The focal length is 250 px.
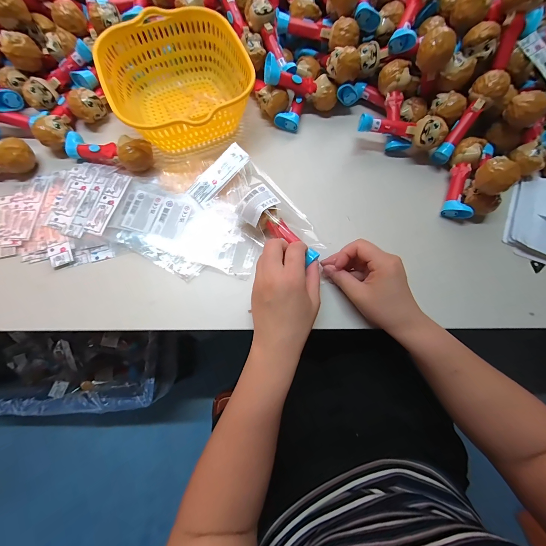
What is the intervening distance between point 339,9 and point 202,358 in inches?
40.11

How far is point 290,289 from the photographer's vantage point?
0.26 m

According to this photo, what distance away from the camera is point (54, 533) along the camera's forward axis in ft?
3.15

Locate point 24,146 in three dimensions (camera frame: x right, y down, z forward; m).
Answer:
(-0.354, -0.181, 0.364)

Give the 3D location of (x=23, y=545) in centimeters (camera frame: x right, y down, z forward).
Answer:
(-91.5, 99.7, 93.3)

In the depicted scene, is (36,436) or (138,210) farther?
(36,436)

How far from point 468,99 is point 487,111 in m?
0.03

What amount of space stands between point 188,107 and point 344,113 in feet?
0.86

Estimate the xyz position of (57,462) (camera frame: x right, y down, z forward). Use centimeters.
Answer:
(-82.9, 73.1, 98.3)

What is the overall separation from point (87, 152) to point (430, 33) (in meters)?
0.49

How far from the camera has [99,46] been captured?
1.126 feet

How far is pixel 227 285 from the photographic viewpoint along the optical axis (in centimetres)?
35.1

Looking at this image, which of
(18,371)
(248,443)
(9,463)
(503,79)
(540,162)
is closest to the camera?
(248,443)

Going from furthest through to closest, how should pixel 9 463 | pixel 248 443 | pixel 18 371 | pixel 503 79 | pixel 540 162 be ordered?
pixel 9 463
pixel 18 371
pixel 540 162
pixel 503 79
pixel 248 443

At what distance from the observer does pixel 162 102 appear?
42.5 centimetres

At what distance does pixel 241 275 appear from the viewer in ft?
1.16

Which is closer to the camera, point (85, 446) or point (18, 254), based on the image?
point (18, 254)

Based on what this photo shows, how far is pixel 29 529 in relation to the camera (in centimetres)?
95.2

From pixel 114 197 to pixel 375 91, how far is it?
0.44 m

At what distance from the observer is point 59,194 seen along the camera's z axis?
36.7 cm

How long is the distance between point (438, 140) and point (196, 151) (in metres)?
0.36

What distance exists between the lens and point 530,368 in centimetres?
116.4

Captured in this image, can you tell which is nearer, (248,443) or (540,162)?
(248,443)
